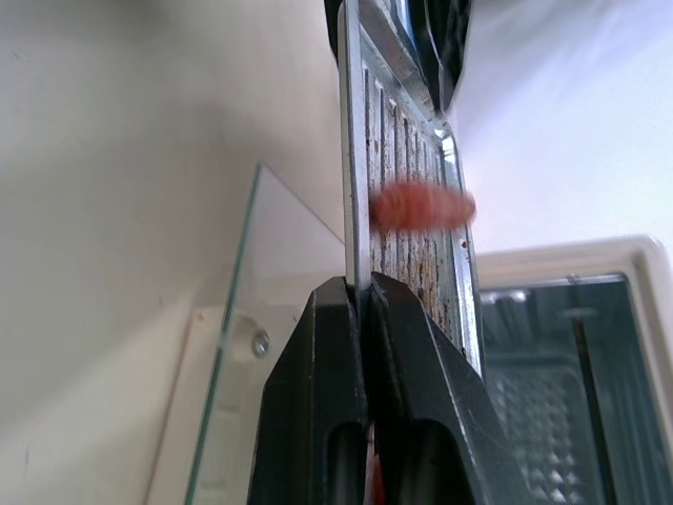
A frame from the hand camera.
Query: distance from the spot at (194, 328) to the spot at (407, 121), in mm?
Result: 127 mm.
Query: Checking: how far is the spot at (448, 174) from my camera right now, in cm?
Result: 21.9 cm.
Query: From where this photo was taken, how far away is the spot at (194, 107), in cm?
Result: 20.6 cm.
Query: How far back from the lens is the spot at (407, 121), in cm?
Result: 16.4 cm.
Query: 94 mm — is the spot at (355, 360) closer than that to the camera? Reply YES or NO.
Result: YES.
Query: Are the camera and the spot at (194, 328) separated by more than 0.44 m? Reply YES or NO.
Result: NO.
